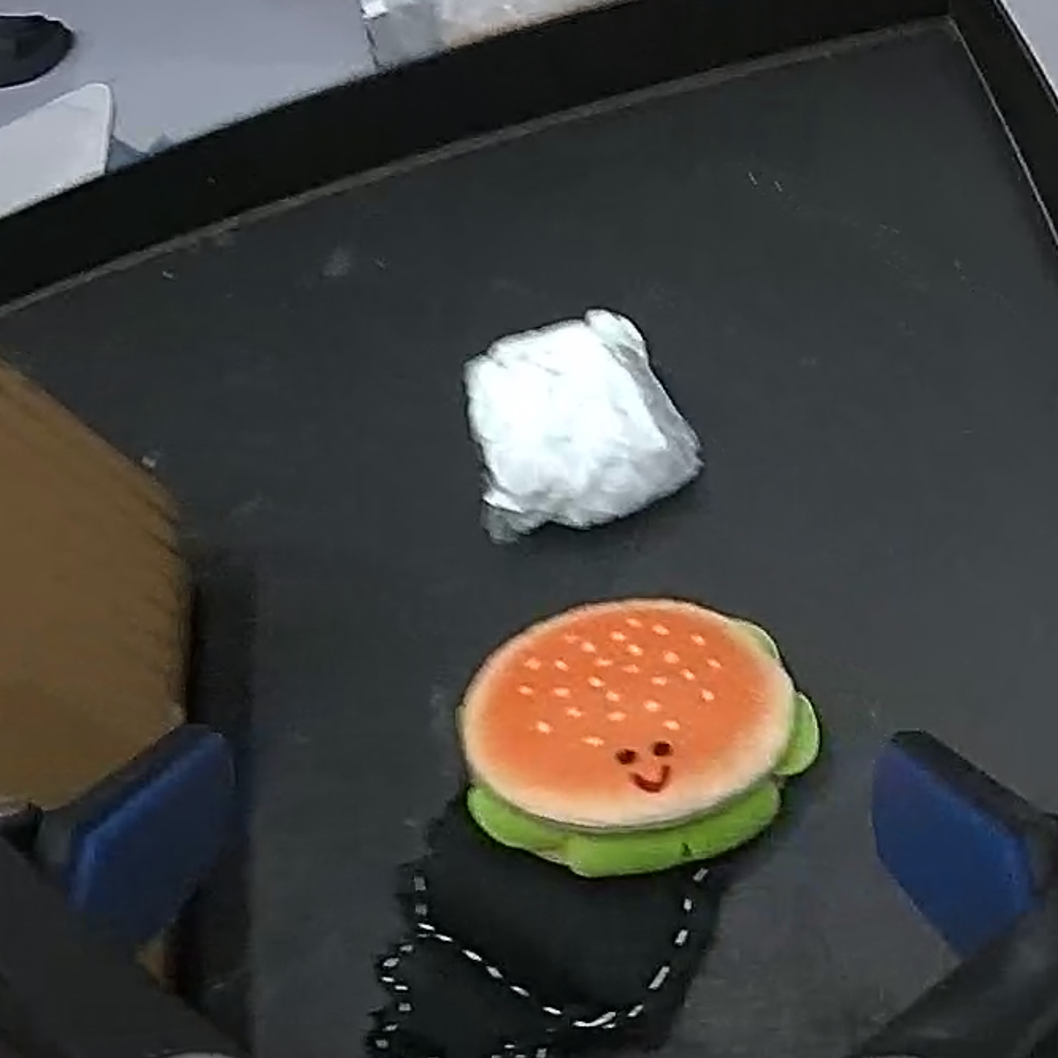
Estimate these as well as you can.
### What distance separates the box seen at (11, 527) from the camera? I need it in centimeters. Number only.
20.7

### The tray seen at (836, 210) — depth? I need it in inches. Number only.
11.3

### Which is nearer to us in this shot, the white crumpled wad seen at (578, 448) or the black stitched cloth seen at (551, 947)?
black stitched cloth

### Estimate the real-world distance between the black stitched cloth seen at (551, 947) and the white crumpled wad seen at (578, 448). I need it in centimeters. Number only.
10.1

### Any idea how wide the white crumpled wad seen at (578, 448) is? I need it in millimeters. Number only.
41

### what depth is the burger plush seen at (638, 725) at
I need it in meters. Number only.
0.199

